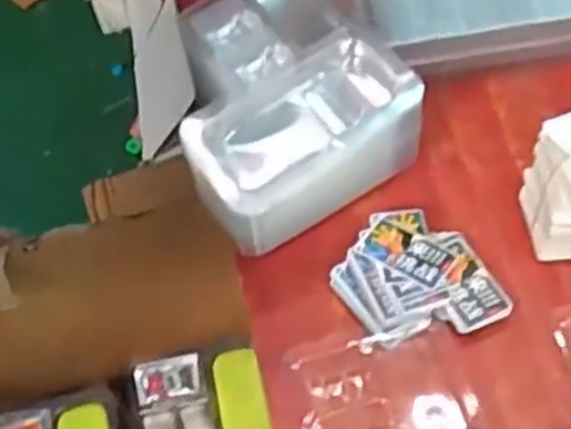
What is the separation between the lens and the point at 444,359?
1.458 feet

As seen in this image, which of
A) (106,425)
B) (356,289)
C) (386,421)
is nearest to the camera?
(386,421)

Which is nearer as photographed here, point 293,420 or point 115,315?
point 293,420

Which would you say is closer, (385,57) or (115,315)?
(385,57)

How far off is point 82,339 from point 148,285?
79 mm

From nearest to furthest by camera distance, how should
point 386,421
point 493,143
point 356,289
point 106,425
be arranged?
1. point 386,421
2. point 356,289
3. point 493,143
4. point 106,425

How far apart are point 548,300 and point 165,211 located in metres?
0.304

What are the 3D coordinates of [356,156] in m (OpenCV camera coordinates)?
(0.039, -0.032, 0.464)

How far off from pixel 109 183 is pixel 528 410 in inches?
42.05

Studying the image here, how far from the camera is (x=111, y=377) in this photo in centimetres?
76.5

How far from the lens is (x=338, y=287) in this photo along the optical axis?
0.475 m

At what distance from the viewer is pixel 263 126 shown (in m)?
0.472

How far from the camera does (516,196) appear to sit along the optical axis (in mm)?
513

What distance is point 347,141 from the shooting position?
45.8 centimetres

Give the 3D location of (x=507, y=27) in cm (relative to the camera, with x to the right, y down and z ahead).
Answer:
(13.5, -11.4, 50.9)

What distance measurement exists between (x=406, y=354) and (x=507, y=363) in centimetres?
5.3

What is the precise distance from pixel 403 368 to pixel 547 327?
0.081m

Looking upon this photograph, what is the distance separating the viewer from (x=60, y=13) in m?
1.752

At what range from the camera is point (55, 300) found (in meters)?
0.673

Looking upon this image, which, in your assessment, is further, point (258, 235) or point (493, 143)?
point (493, 143)

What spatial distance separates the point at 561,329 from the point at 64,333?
422 mm

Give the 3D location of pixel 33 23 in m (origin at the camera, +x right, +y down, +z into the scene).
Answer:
(-0.521, -0.395, 1.747)

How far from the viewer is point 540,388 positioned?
433 millimetres
